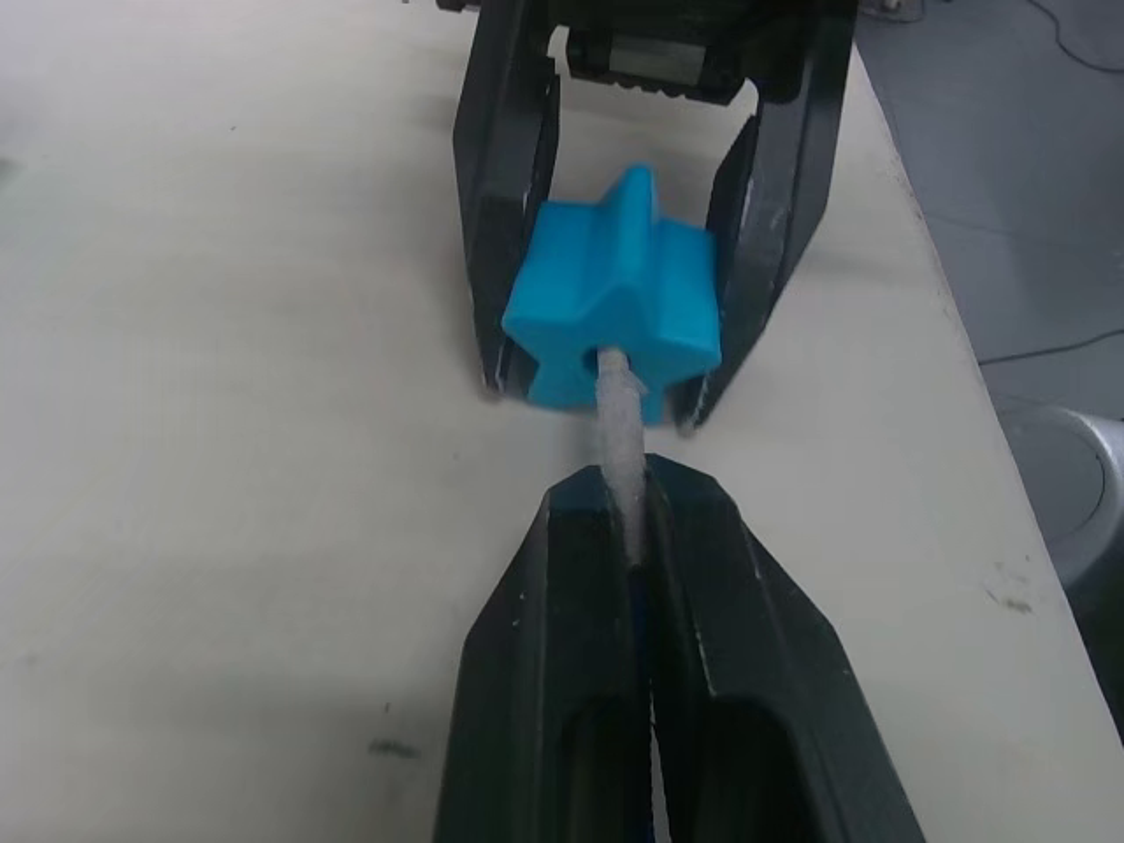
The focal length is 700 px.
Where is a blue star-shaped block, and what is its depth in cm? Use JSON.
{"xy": [619, 276], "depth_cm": 9.5}
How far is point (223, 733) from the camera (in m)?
0.08
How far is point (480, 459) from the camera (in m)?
0.11
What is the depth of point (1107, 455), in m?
0.28
